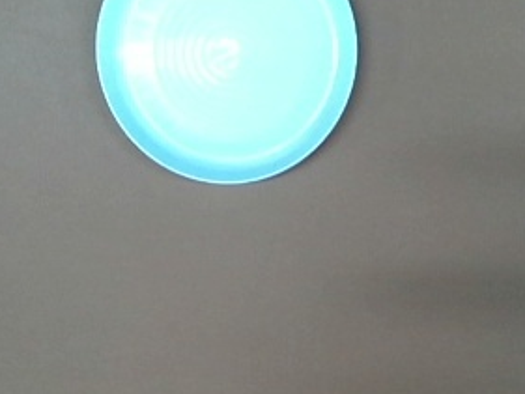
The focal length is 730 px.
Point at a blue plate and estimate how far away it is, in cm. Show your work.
Position in the image: (225, 47)
Edge pixels: (96, 48), (359, 48)
Size in pixels = 359 − 96 = 263 px
Real size ≈ 18.7 cm
Distance = focal length × real size ÷ size in pixels = 730 × 18.7 ÷ 263 = 51.9 cm
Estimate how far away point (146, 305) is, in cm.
57.1
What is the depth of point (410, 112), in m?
0.532
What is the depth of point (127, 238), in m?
0.560
